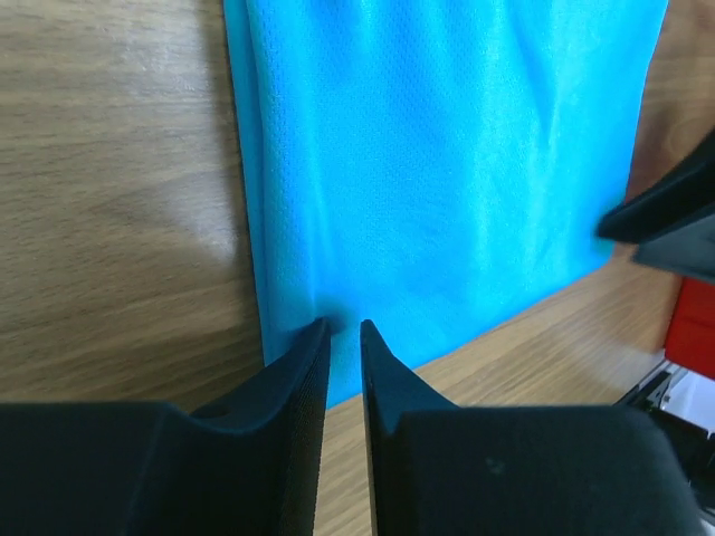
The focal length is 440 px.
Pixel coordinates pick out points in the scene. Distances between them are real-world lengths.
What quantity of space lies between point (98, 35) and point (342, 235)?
0.261 feet

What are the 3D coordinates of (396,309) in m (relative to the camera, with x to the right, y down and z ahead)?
(0.013, 0.014, 0.164)

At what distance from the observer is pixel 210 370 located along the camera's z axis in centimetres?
13.2

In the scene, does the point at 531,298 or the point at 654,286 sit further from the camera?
the point at 654,286

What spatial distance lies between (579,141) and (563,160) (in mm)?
14

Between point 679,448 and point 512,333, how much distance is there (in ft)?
1.07

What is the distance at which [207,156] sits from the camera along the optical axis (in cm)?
11.3

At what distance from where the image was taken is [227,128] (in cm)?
11.5

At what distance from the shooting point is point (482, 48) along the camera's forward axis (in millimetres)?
154

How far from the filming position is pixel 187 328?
123 mm

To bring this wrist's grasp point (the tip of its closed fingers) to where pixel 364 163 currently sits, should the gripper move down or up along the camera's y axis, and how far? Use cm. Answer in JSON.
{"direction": "up", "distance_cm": 5.4}

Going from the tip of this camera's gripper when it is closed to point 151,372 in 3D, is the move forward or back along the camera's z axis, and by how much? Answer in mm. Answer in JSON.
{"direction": "back", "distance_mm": 29}

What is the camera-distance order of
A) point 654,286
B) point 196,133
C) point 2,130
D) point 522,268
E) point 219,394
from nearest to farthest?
point 2,130 < point 196,133 < point 219,394 < point 522,268 < point 654,286

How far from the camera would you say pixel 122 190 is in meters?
0.10

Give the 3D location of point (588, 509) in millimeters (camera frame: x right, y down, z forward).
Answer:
(15, 16, 29)

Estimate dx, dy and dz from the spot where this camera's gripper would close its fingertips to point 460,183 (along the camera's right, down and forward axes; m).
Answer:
(0.045, -0.053, 0.019)

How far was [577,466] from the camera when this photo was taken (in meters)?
0.03

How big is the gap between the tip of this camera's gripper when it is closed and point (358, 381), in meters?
0.02

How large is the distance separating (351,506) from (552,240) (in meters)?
0.16

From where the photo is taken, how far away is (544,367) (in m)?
0.29

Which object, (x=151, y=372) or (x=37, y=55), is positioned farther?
(x=151, y=372)

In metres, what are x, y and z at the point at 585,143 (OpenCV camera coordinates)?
(0.113, -0.065, 0.218)

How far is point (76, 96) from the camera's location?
92mm

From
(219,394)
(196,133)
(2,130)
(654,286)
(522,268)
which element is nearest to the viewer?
(2,130)

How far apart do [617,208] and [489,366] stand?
120 millimetres

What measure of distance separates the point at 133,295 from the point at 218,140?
0.150 feet

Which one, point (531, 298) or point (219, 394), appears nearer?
point (219, 394)
